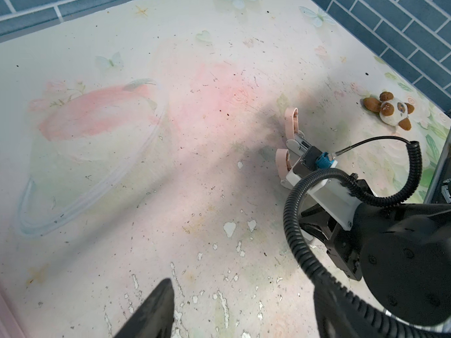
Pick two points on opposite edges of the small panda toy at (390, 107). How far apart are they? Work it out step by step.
Physical size ≈ 5.7 cm
Edges: (383, 121), (396, 98)
Apparent size = sqrt((396 - 383)^2 + (121 - 98)^2) = 26 px
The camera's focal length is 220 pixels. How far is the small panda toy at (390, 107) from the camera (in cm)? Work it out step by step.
Depth = focal length * physical size / apparent size = 220 * 5.7 / 26 = 48.2 cm
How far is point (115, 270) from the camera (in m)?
0.274
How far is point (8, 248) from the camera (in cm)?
25.7
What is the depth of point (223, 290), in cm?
29.5
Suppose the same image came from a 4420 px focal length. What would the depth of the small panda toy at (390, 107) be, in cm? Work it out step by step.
Depth = focal length * physical size / apparent size = 4420 * 5.7 / 26 = 969.0 cm
